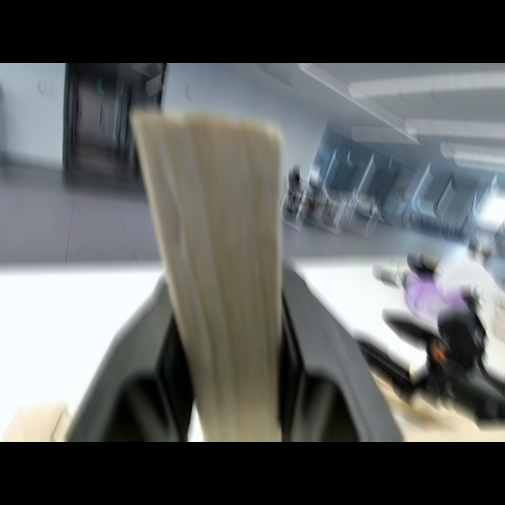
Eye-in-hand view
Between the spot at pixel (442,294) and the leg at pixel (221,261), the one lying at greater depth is the spot at pixel (442,294).
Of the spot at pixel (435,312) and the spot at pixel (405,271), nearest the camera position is the spot at pixel (435,312).
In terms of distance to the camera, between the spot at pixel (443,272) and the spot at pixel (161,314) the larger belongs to the spot at pixel (443,272).
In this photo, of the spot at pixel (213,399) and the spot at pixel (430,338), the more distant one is the spot at pixel (430,338).
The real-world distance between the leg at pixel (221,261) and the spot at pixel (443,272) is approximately 816mm.
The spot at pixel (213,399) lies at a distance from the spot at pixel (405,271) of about 1119mm.
